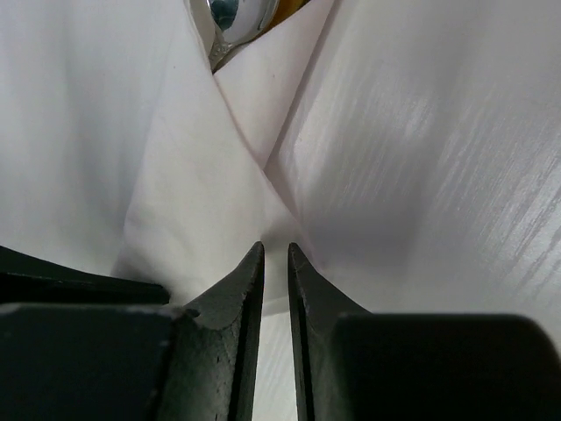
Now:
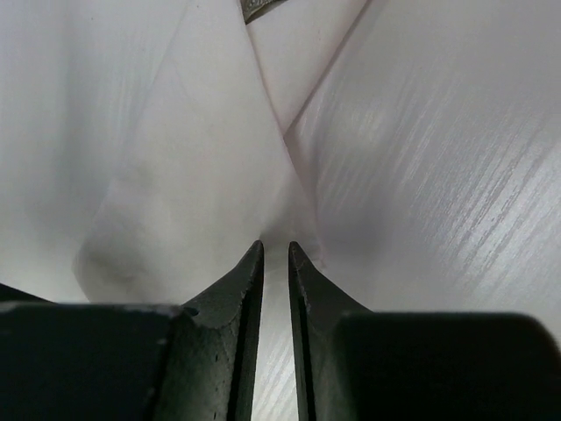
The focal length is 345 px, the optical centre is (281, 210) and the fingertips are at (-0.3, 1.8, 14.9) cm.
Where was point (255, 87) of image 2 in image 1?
[231, 134]
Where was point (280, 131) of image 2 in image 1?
[260, 165]
